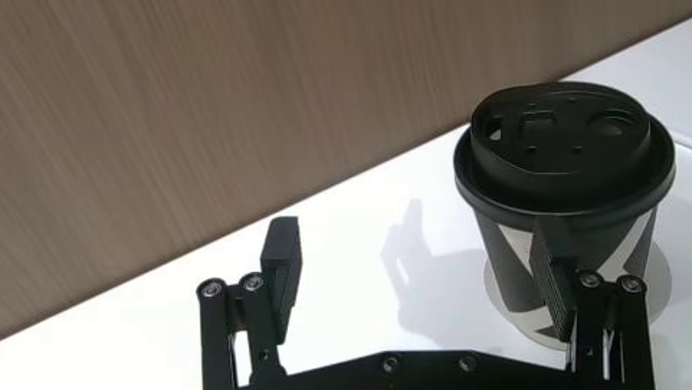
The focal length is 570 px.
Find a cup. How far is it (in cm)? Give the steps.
Location: (571, 154)
Edge pixels: (457, 179), (650, 238)
Apparent size = √((650 - 457)² + (238 - 179)²) = 202 px
True size ≈ 8.2 cm
Depth = focal length × true size / apparent size = 570 × 8.2 / 202 = 23.1 cm
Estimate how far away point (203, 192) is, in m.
0.38
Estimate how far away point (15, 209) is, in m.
0.33
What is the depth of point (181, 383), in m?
0.30
